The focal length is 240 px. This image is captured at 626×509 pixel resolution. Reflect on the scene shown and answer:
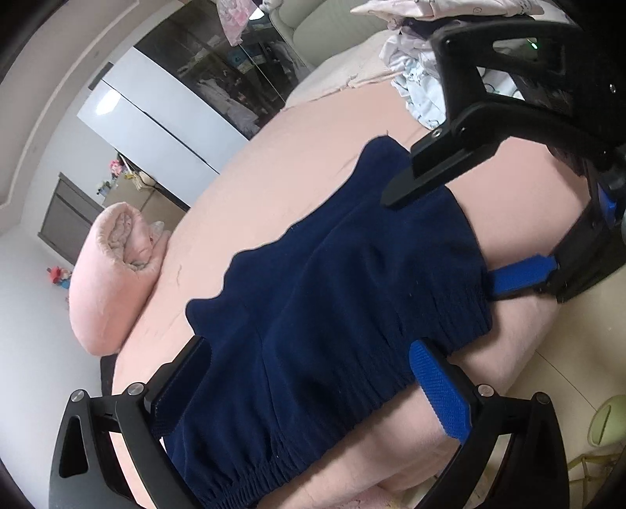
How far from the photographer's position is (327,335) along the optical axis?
0.150 metres

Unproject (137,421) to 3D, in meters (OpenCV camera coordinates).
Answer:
(-0.051, 0.045, 0.047)

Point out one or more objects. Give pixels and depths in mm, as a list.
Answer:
- broad pink bed (305,164): 409 mm
- rolled pink quilt (112,270): 652 mm

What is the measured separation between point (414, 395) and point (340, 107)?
60.7cm

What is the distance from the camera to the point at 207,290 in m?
0.403

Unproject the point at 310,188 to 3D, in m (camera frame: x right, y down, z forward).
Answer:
(0.000, -0.117, 0.341)

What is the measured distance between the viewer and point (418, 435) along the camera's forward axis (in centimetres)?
10.1

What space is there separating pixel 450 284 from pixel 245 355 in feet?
0.584

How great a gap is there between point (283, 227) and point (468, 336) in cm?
27.3

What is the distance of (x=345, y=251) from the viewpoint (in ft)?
0.554

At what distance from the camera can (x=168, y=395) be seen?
67 millimetres

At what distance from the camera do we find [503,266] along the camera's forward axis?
106mm

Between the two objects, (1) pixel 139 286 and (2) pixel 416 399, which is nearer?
(2) pixel 416 399

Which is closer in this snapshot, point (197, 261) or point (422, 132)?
point (422, 132)

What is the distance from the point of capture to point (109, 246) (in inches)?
29.19

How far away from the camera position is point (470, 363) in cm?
10.4

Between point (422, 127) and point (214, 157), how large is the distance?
1.848m

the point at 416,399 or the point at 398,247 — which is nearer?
the point at 416,399
